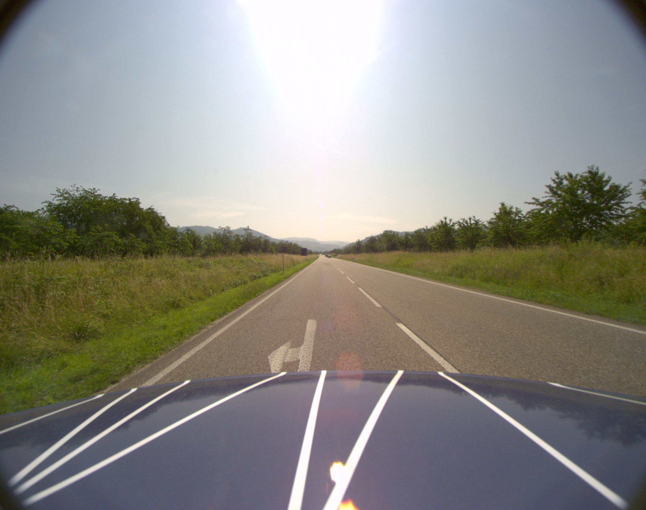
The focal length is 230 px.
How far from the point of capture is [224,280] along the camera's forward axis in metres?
11.5

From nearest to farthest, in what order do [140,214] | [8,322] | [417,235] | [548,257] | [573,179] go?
[8,322], [548,257], [573,179], [140,214], [417,235]

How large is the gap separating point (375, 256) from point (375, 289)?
3139 cm

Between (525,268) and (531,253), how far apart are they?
6.46 feet

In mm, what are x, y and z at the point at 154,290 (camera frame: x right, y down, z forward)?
(-5439, 1060, 7248)

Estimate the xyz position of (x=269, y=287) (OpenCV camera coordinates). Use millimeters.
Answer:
(-2917, 1612, 12166)

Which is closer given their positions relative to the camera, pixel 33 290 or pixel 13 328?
pixel 13 328

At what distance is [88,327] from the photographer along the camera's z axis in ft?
16.2

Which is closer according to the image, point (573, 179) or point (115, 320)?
point (115, 320)

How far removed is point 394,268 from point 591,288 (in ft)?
49.8

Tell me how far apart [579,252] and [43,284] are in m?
17.8

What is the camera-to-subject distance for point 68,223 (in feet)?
113

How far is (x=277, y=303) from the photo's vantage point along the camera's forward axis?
828 cm

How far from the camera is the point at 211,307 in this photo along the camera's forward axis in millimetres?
7835

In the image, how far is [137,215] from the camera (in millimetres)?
39409

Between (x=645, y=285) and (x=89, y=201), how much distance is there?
5946cm

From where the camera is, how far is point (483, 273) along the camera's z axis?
11810mm

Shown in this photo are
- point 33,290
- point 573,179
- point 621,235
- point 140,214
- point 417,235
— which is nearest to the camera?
point 33,290

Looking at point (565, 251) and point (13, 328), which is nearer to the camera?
point (13, 328)

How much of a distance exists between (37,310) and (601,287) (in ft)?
49.9

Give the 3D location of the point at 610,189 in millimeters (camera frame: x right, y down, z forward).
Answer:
(22621, -5411, 17933)

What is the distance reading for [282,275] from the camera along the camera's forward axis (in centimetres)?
2023

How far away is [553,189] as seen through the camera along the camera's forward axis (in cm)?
1959
